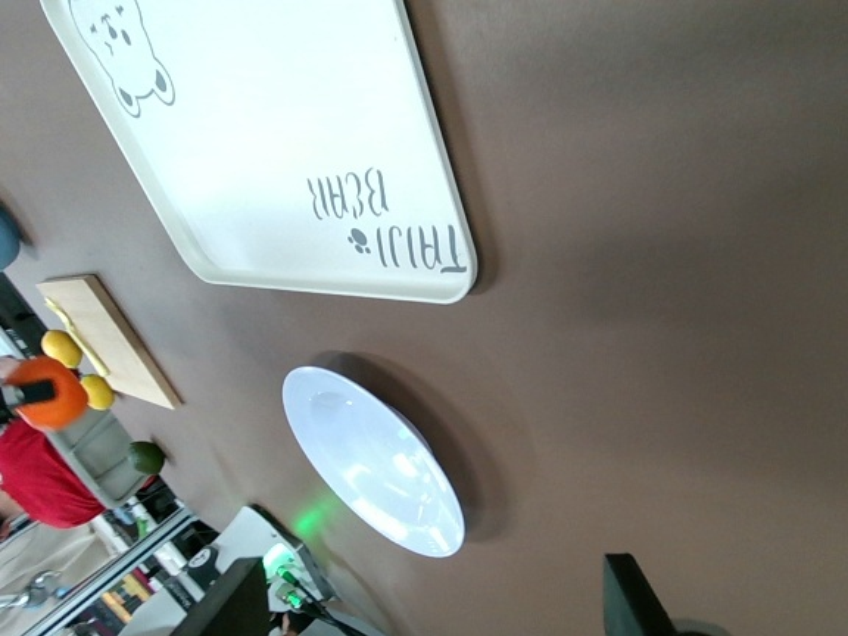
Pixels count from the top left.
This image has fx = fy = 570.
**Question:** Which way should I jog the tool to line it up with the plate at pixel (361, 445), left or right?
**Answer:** left

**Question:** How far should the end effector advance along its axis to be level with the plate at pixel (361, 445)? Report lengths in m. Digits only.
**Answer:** 0.389

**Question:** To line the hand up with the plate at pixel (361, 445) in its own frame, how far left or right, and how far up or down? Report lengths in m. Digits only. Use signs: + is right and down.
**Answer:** (-0.096, 0.073)

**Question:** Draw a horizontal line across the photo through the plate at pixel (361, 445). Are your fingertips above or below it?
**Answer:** below

